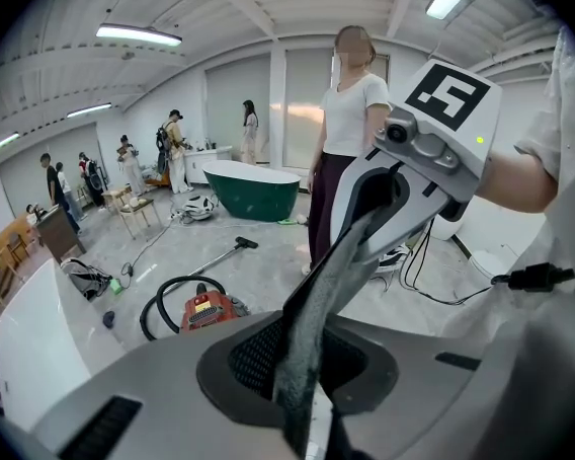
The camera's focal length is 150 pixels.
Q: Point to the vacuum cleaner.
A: (203, 311)
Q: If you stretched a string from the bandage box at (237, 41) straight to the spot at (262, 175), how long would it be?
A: I can't see the bandage box here.
